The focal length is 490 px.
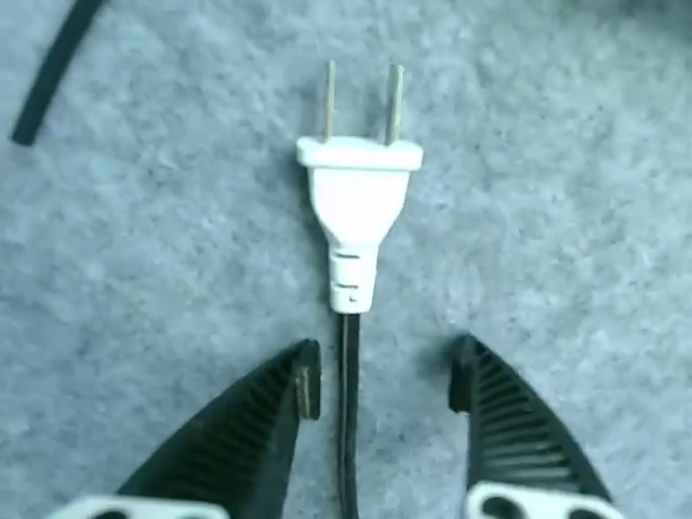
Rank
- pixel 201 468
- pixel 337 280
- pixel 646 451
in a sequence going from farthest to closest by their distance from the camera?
pixel 646 451, pixel 337 280, pixel 201 468

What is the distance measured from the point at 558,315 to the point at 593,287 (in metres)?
0.011

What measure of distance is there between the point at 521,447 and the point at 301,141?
72mm

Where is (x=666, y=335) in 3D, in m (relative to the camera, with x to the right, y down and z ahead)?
(0.083, 0.020, 0.132)

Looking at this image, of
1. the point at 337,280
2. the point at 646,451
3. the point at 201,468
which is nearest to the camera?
the point at 201,468

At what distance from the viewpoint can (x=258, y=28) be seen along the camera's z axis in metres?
0.094

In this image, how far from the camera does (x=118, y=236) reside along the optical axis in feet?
0.340

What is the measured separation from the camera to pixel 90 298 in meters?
0.108

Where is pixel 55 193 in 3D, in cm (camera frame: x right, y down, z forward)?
(-6.1, -1.4, 9.9)

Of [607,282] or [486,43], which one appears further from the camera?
[607,282]

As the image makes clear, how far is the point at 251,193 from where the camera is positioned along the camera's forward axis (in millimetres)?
104

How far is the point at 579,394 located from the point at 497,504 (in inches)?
2.78

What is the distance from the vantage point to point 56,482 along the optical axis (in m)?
0.122

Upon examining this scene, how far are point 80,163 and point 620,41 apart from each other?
0.115m

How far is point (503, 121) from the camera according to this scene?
0.349 feet

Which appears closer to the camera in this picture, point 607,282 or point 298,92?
point 298,92

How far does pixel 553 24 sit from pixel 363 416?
101 millimetres

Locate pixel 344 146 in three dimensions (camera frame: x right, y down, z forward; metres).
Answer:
(-0.003, -0.022, 0.097)

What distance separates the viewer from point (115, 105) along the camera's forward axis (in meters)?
0.095

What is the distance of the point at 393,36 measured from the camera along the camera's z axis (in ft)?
0.321

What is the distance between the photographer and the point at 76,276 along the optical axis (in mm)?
105

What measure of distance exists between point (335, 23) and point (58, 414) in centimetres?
10.8

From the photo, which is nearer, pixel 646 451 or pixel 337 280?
pixel 337 280
